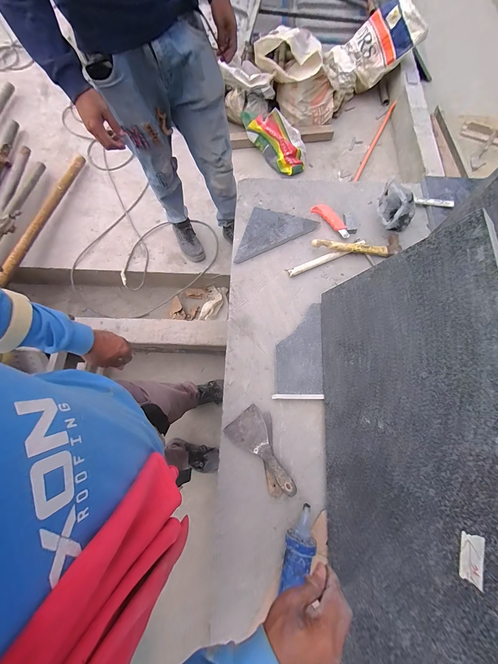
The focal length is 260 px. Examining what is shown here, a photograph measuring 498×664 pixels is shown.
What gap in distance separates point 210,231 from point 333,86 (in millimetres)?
1385

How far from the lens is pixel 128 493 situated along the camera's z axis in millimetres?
269

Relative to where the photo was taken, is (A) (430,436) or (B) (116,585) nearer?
(B) (116,585)

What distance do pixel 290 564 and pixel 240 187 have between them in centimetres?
102.4

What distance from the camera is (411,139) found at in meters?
1.709

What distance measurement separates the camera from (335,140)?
6.014ft

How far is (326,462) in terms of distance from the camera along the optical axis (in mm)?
586

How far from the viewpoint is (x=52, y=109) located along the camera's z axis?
6.326 feet

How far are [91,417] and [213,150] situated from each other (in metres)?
1.016

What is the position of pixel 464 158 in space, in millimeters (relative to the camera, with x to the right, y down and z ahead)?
(1520, -1221, 1831)

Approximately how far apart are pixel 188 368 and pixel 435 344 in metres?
1.238

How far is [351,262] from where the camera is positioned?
799mm

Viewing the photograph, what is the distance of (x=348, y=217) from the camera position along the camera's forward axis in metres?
0.835

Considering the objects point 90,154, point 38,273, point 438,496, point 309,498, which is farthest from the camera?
point 90,154

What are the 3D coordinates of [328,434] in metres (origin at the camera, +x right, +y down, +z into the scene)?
(0.182, 0.235, 0.599)

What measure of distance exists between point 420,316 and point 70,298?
1852mm

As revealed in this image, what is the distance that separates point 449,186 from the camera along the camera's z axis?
0.887m

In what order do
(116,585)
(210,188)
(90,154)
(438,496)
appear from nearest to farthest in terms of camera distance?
(116,585), (438,496), (210,188), (90,154)

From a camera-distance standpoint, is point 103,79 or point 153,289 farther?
point 153,289

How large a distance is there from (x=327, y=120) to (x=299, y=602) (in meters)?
2.409

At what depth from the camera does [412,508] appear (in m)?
0.413

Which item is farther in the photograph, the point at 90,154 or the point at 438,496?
the point at 90,154

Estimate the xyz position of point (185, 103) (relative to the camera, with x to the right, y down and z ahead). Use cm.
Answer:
(-19.8, -71.9, 81.7)
